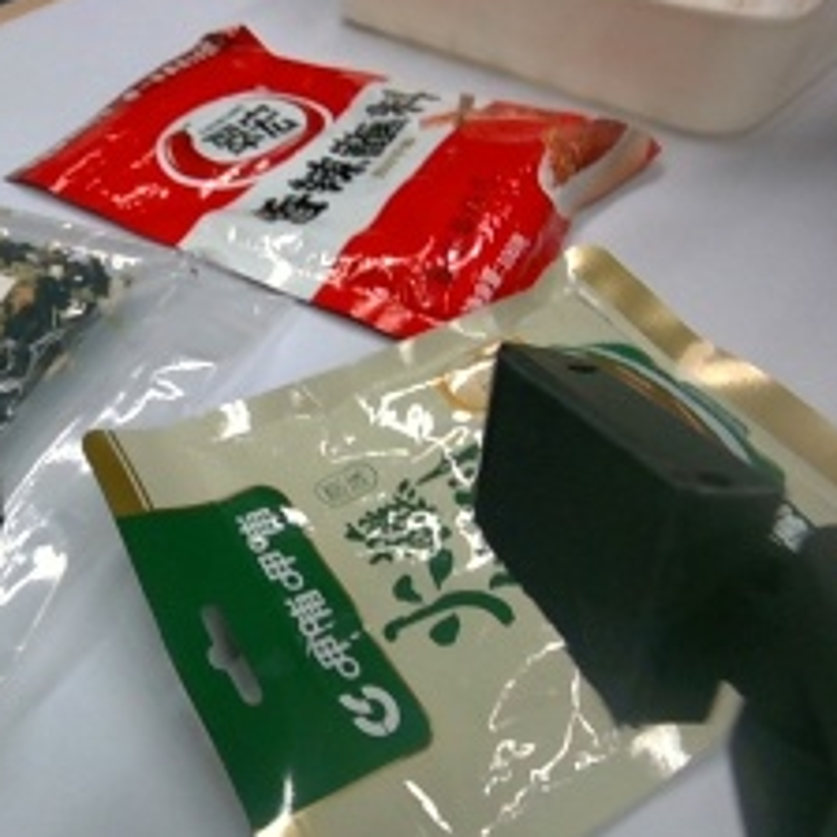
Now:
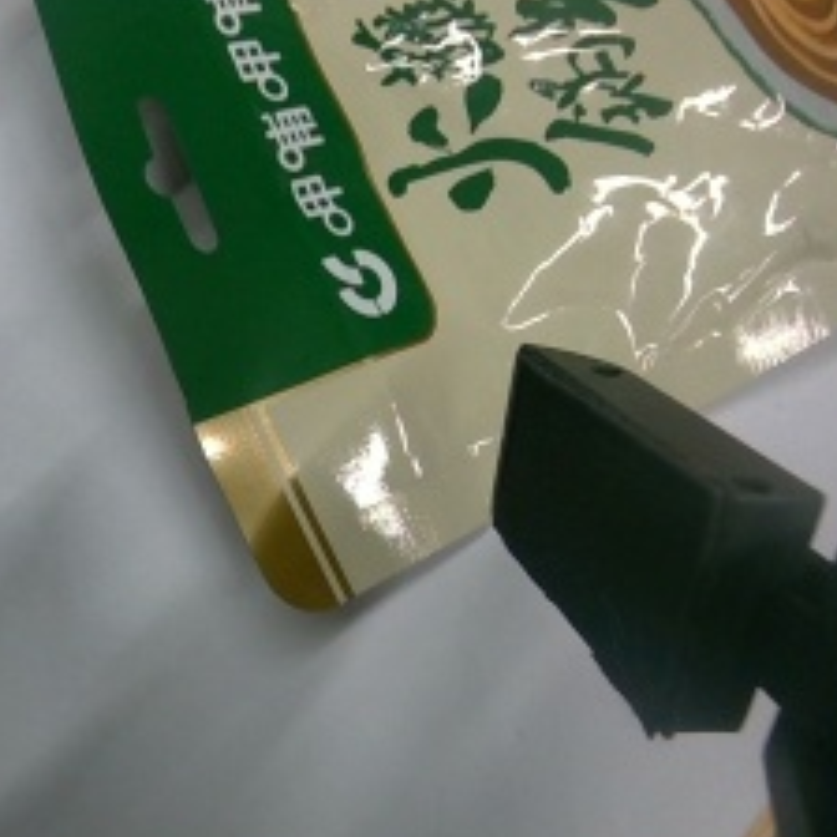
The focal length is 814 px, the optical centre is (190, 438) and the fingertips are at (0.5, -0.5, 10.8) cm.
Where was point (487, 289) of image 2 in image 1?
[470, 703]
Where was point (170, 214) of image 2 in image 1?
[226, 681]
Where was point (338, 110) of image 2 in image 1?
[340, 587]
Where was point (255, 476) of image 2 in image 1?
out of view
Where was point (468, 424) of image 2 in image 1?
[471, 814]
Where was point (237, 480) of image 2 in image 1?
out of view
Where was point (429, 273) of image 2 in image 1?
[423, 696]
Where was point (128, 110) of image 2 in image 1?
[194, 615]
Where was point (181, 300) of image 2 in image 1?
[238, 738]
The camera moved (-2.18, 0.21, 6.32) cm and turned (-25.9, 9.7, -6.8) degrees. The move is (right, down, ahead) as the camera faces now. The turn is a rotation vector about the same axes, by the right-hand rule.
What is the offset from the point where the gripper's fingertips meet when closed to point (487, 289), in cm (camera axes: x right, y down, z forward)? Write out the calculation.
Match in image 1: (470, 703)
Lens distortion: small
With the camera's turn undone = (470, 703) rotated by (25.9, -9.7, 6.8) degrees = (303, 343)
Parallax in x = 303 - 487 = -184 px
Pixels from centre = 303 - 190 = 113 px
Depth = (focal length × move right - pixels from centre × move ahead) / parallax = (814 × (-2.18) - 113 × 6.32) / (-184) = (-1774.52 - 714.16) / (-184) = -2488.68 / (-184) = 13.5 cm
Right of the camera = (x - centre x) × depth / focal length = (487 - 190) × 13.5 / 814 = 4.9 cm
Down from the camera = (y - centre y) × depth / focal length = (289 - 438) × 13.5 / 814 = -2.5 cm
Offset = (right, down, depth) - fingertips = (4.9, -2.5, 13.5) - (0.5, -0.5, 10.8) = (4.4, -2.0, 2.7) cm
Would closing now pinch that exact spot? no
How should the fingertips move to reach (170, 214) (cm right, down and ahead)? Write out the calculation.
Match in image 1: (226, 681)
Lens distortion: small
With the camera's turn undone = (226, 681) rotated by (25.9, -9.7, 6.8) degrees = (80, 300)
Parallax in x = 80 - 170 = -90 px
Pixels from centre = 80 - 190 = -110 px
Depth = (focal length × move right - pixels from centre × move ahead) / parallax = (814 × (-2.18) - (-110) × 6.32) / (-90) = (-1774.52 - (-695.2)) / (-90) = -1079.32 / (-90) = 12.0 cm
Right of the camera = (x - centre x) × depth / focal length = (170 - 190) × 12.0 / 814 = -0.3 cm
Down from the camera = (y - centre y) × depth / focal length = (214 - 438) × 12.0 / 814 = -3.3 cm
Offset = (right, down, depth) - fingertips = (-0.3, -3.3, 12.0) - (0.5, -0.5, 10.8) = (-0.8, -2.8, 1.2) cm
Would closing now pinch that exact spot? no
